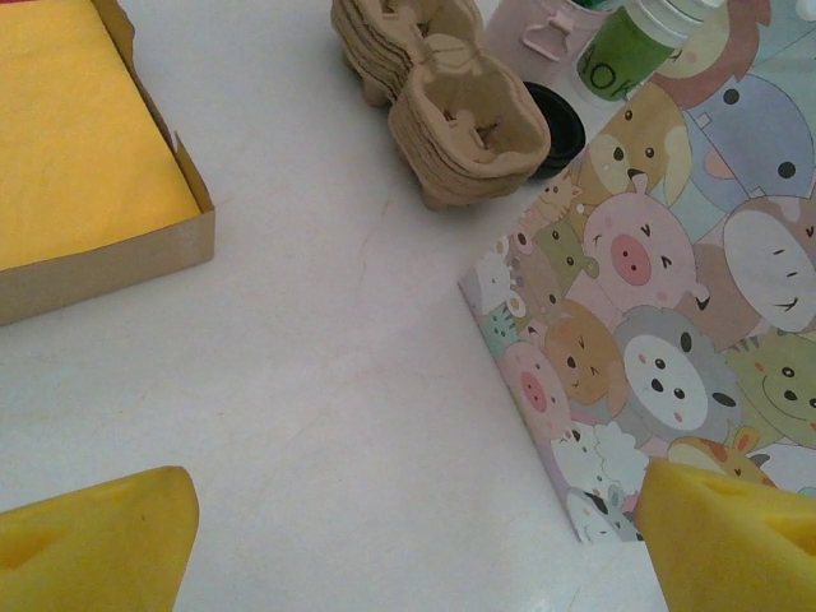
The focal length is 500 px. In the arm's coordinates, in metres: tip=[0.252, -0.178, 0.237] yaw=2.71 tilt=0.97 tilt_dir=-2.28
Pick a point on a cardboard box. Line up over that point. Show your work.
Cardboard box: at (38, 287)
Spot straight below the gripper: (266, 536)
Gap right in the picture ≈ -0.134 m
Gap up in the picture ≈ 0.113 m
Picture right, in the arm's axes = (cos(yaw), sin(yaw)) = (cos(2.71), sin(2.71)) = (-0.908, 0.418)
Picture up, in the arm's axes = (-sin(yaw), cos(yaw)) = (-0.418, -0.908)
Move = gap right × picture right + gap up × picture up = -0.134 × (-0.908, 0.418) + 0.113 × (-0.418, -0.908) = (0.074, -0.159) m
New position = tip + move = (0.252, -0.178) + (0.074, -0.159) = (0.326, -0.337) m
Length of the move = √(0.074² + (-0.159)²) = 0.175 m
Lined up to begin with (within 0.02 m)? 0.175 ≥ 0.02, so no
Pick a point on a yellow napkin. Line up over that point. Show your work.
Yellow napkin: at (92, 179)
Spot straight below the gripper: (266, 536)
Gap right in the picture ≈ -0.132 m
Gap up in the picture ≈ 0.195 m
Picture right, in the arm's axes = (cos(yaw), sin(yaw)) = (cos(2.71), sin(2.71)) = (-0.908, 0.418)
Picture up, in the arm's axes = (-sin(yaw), cos(yaw)) = (-0.418, -0.908)
Move = gap right × picture right + gap up × picture up = -0.132 × (-0.908, 0.418) + 0.195 × (-0.418, -0.908) = (0.038, -0.232) m
New position = tip + move = (0.252, -0.178) + (0.038, -0.232) = (0.290, -0.410) m
Length of the move = √(0.038² + (-0.232)²) = 0.235 m
Lined up to begin with (within 0.02 m)? 0.235 ≥ 0.02, so no
